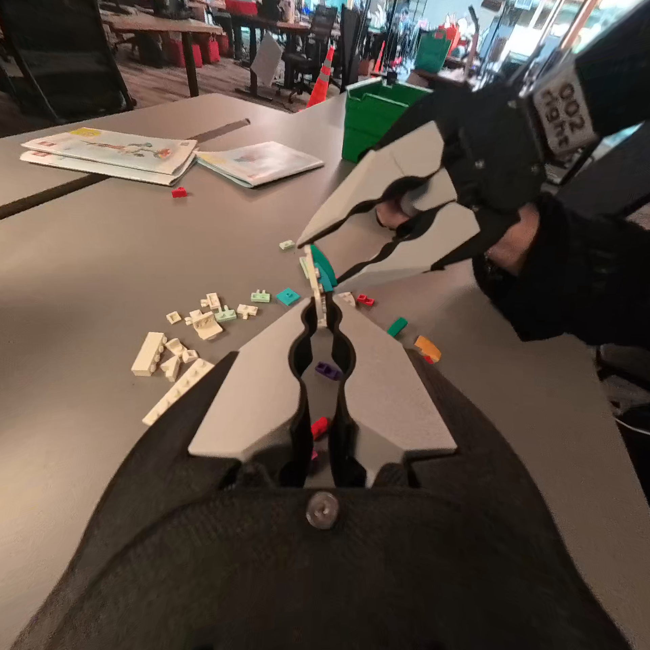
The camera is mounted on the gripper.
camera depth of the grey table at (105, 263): 248 mm
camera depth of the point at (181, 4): 2423 mm
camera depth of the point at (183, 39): 2590 mm
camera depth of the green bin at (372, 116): 449 mm
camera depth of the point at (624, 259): 221 mm
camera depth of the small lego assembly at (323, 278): 152 mm
